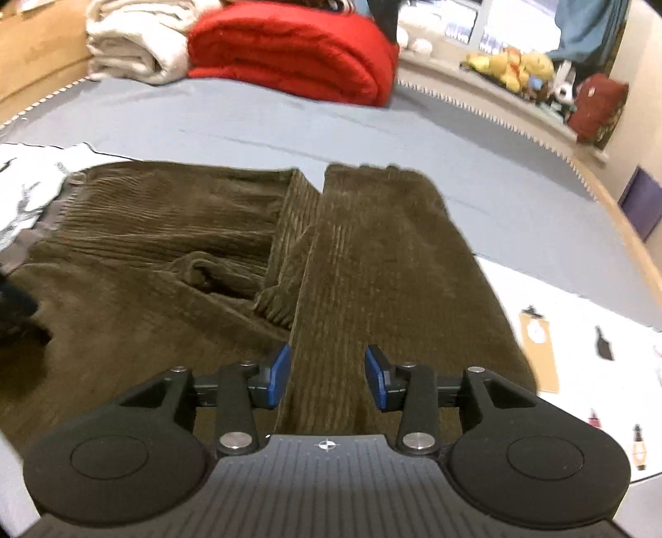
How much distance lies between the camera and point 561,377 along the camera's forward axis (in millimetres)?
293

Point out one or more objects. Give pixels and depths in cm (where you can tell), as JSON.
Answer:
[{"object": "grey bed sheet", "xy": [248, 120], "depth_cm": 56.4}, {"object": "cream blanket", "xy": [132, 45]}, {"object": "white printed cloth", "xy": [579, 352], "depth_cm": 32.3}, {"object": "red blanket", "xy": [289, 54], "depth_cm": 61.5}]

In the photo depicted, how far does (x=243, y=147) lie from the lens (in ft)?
1.618

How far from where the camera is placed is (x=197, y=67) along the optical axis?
702 millimetres

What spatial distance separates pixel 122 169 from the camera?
370 millimetres

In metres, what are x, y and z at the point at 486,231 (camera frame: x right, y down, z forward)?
(0.261, -0.078, 0.456)

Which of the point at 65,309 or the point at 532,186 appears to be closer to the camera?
the point at 65,309

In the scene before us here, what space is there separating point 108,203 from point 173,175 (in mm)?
104

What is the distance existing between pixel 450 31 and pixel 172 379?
2.241m

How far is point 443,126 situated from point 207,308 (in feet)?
2.651

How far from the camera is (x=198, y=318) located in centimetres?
25.8

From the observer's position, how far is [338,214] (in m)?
0.304

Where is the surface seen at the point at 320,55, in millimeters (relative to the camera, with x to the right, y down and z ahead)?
(-17, -531, 595)

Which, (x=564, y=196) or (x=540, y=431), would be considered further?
(x=564, y=196)

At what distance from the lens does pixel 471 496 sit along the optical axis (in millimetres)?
39

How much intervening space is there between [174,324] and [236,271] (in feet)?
0.250

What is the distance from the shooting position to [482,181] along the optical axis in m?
0.575
